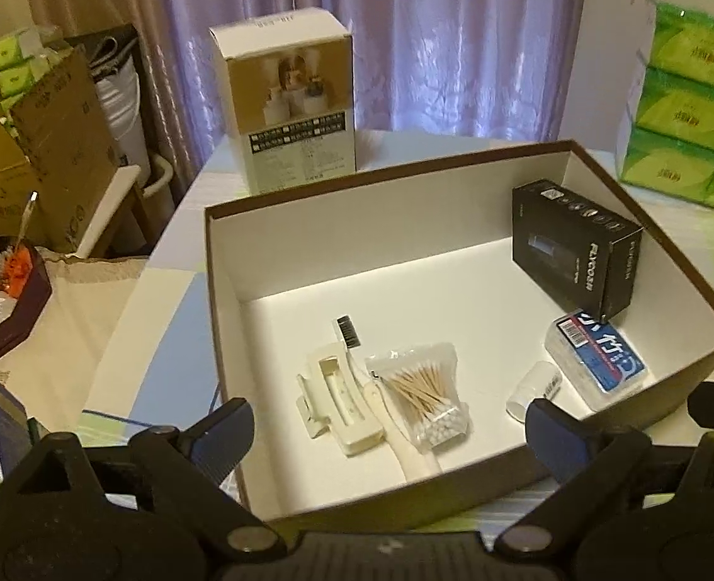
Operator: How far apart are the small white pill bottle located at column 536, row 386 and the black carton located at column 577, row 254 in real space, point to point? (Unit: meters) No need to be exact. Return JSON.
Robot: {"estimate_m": 0.11}
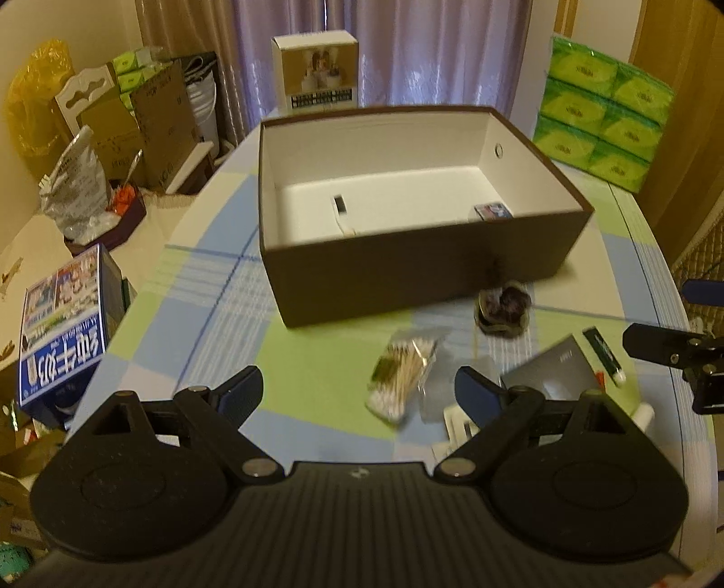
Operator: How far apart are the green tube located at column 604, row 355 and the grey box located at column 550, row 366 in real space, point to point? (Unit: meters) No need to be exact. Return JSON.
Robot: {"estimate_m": 0.13}
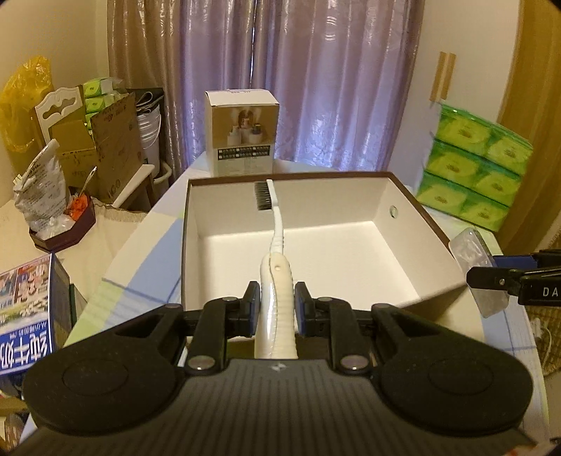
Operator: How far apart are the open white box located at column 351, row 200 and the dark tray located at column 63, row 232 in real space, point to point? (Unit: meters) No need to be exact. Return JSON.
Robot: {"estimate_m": 0.91}
